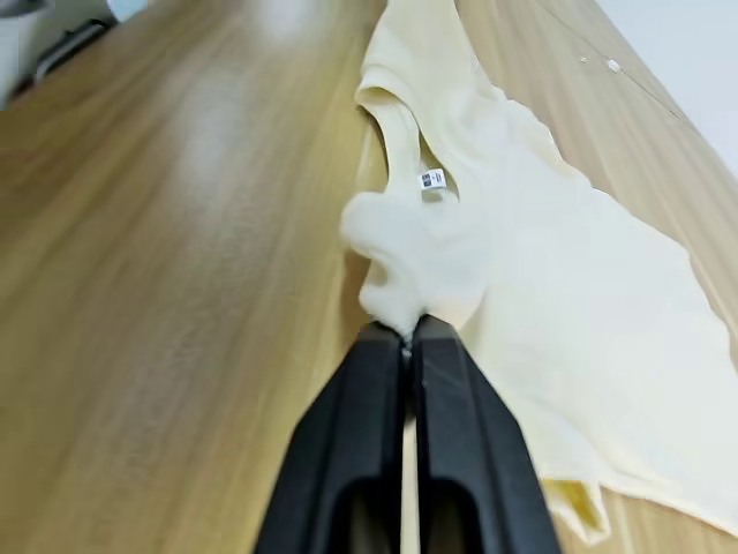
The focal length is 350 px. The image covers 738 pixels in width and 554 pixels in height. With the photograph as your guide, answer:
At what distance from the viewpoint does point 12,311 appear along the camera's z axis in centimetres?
11.0

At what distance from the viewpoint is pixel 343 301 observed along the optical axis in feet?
0.548

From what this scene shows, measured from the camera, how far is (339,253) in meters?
0.181

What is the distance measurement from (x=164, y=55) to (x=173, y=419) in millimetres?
207

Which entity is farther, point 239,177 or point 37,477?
point 239,177

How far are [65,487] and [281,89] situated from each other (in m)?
0.236

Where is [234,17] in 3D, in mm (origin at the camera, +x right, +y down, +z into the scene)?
(-103, -203, 252)

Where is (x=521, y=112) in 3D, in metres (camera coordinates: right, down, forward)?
(0.138, -0.177, 0.335)

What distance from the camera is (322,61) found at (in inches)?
10.74

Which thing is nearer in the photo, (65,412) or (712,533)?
(65,412)

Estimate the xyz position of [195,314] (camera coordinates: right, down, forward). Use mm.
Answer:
(-70, 6, 135)

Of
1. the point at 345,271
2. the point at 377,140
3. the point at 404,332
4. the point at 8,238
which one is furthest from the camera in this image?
the point at 377,140

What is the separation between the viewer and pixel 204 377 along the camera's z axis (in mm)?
124

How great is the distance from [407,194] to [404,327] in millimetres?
147

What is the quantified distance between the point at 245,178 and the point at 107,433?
127 mm

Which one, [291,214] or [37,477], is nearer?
[37,477]

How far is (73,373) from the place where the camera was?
0.110 meters

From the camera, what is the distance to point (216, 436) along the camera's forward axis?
4.60 inches

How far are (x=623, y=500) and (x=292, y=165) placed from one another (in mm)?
255

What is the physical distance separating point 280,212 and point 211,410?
101 millimetres

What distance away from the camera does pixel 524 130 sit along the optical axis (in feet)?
1.046

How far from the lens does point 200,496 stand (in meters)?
0.107

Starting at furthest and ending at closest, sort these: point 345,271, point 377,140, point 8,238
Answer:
point 377,140, point 345,271, point 8,238
